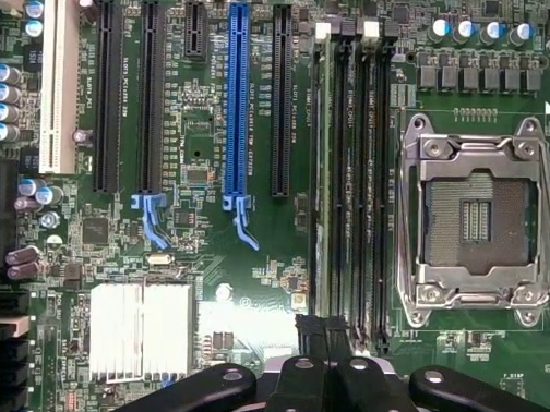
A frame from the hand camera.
> In the real world, how wide is the heatsink @ 141,341? Measure in millimetres. Return JSON.
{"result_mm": 45}
> From where this photo was taken, how far away is the CPU socket? Measure in millimetres. Return JSON.
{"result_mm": 208}
> What is the distance between the CPU socket @ 478,241 and the motherboard @ 371,116, measured point to point? Measure in millimetres. Return JSON.
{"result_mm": 80}
